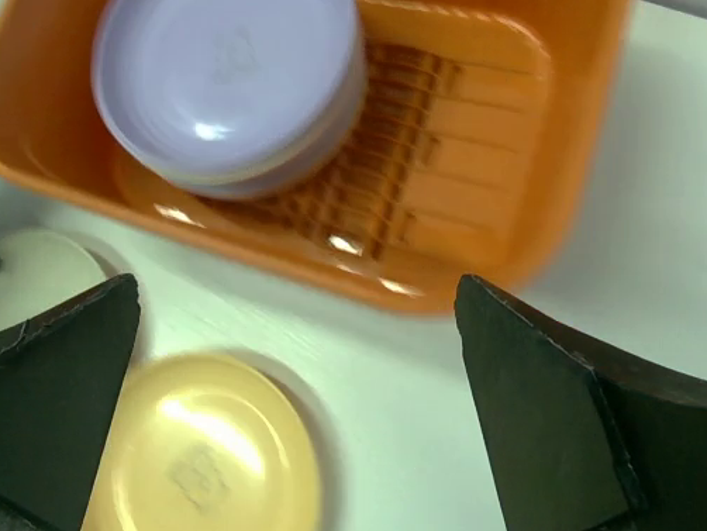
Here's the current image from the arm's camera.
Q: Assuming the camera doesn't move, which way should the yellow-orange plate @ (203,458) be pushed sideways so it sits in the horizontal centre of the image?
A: right
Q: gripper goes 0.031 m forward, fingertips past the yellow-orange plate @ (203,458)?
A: no
